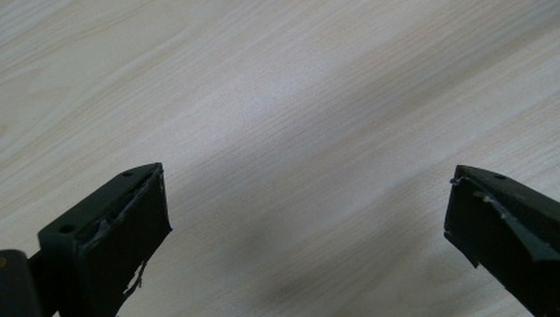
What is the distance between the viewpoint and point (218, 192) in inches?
5.25

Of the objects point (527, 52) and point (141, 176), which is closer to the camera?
point (141, 176)

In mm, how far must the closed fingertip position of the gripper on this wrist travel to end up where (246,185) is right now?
31

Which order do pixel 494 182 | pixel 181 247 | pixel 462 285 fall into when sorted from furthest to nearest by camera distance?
pixel 181 247
pixel 462 285
pixel 494 182

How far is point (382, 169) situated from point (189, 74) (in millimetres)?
106

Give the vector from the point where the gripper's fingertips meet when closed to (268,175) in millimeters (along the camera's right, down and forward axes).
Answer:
(-15, 0, 18)

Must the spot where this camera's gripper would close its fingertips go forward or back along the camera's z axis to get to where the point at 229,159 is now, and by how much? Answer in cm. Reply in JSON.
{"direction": "forward", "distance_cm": 2.2}

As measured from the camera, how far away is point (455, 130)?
12.2 centimetres

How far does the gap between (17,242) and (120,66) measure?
4.14 inches

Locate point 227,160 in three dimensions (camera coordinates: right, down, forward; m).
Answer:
(-0.025, 0.001, 0.136)

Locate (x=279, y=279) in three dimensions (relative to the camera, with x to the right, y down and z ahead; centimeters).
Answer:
(0.0, 5.1, 12.2)

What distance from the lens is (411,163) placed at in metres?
0.122

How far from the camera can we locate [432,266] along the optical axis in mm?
114

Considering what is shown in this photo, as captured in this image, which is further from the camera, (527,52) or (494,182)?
(527,52)

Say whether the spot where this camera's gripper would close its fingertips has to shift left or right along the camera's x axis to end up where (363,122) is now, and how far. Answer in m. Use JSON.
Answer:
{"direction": "right", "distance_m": 0.028}

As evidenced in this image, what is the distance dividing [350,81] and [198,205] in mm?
91

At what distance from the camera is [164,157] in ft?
0.463

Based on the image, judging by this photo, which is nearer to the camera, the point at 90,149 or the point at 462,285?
the point at 462,285

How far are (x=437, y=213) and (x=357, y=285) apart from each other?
1.75 inches

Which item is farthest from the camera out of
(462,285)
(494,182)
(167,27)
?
(167,27)

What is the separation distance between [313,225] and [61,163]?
135 millimetres

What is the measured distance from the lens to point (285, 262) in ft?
0.403

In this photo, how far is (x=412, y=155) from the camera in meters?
0.123

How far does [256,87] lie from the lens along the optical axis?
0.461 feet

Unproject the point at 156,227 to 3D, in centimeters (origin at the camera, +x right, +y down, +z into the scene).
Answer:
(-3.6, 2.0, 8.4)

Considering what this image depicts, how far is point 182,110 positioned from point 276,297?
0.324ft

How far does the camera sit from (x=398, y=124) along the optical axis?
12.6 centimetres
